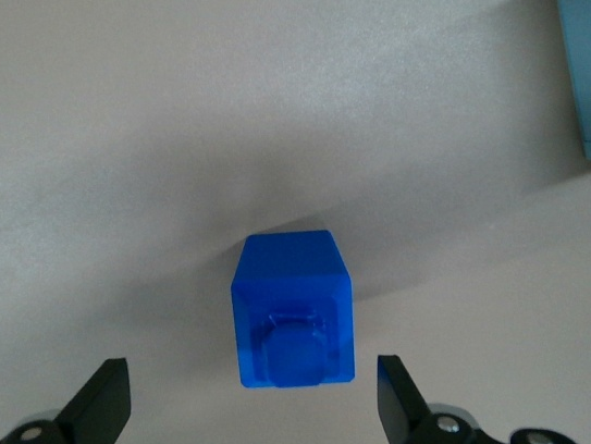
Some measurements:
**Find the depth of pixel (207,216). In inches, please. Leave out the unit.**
8.8

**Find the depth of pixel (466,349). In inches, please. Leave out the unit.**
9.4

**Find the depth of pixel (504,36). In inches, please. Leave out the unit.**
8.0

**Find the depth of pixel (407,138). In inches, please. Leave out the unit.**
8.4

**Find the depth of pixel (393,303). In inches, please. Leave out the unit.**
9.2

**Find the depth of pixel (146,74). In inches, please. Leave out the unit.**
8.2

